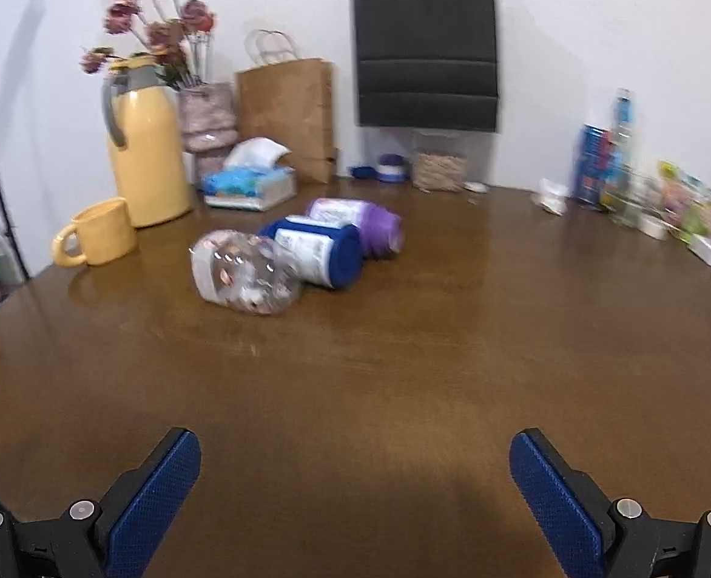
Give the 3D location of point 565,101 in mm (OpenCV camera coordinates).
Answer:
(420, -390, 602)

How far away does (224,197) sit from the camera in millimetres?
609

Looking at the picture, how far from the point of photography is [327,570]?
14.3 cm

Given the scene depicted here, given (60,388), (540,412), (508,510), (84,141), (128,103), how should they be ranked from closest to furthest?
(508,510), (540,412), (60,388), (128,103), (84,141)

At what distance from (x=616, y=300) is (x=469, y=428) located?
0.264m

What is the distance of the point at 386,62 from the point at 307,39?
22.3 cm

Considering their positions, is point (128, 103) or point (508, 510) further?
point (128, 103)

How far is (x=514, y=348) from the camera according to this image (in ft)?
0.930

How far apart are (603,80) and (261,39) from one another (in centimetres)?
71.7

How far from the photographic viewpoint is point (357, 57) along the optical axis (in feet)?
1.851

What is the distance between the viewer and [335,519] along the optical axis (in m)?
0.169

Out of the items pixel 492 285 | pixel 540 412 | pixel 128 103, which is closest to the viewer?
pixel 540 412

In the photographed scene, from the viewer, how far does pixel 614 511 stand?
0.057 meters

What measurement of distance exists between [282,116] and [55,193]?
38.73 inches

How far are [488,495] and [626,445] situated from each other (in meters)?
0.113

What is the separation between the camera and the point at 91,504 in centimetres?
5.8

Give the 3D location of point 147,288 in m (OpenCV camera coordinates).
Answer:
(-0.245, -0.004, 0.393)

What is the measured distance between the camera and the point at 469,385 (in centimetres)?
25.2

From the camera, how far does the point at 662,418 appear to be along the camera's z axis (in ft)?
0.660

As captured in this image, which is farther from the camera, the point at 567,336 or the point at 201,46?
the point at 201,46

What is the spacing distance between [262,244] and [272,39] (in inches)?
23.48

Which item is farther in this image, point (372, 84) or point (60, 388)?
point (372, 84)

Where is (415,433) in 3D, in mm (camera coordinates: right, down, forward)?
(38, 89, 218)
